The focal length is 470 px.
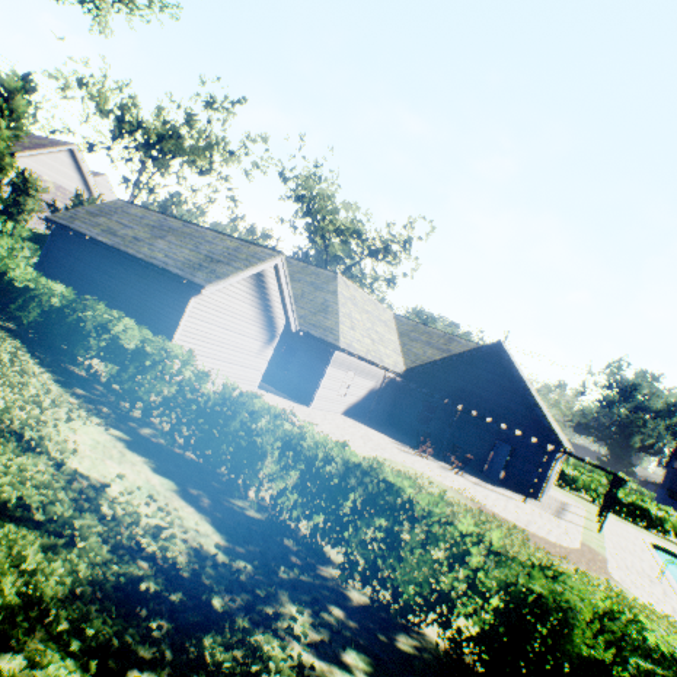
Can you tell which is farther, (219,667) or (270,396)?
(270,396)

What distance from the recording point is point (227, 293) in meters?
16.2

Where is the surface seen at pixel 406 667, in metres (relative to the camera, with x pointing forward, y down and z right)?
(6.20, 4.22, 0.86)

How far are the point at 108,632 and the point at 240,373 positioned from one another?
48.0 ft

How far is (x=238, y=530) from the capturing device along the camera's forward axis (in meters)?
7.52

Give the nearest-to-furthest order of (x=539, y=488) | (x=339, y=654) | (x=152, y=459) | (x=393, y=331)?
1. (x=339, y=654)
2. (x=152, y=459)
3. (x=539, y=488)
4. (x=393, y=331)

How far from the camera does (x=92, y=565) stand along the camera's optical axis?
4.53 metres

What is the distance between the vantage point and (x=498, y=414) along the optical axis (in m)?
29.1

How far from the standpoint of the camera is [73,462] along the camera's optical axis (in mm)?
6708

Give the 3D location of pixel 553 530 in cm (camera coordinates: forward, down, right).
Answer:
(2070, 810, 905)

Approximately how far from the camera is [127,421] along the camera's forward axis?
989 centimetres

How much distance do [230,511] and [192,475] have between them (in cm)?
123

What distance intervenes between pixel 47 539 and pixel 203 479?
4518 millimetres

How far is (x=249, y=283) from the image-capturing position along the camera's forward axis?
55.4 feet

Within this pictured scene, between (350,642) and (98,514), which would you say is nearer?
(98,514)

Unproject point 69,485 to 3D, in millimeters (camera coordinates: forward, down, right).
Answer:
(5644, 1825, -3366)

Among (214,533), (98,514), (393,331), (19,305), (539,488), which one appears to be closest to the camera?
(98,514)

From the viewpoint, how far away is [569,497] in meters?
38.2

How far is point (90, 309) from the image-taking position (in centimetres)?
1310

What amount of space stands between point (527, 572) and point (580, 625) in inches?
30.7

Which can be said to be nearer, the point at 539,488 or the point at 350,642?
the point at 350,642

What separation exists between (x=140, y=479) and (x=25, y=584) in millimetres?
3700

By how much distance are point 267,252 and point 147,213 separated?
7650 millimetres
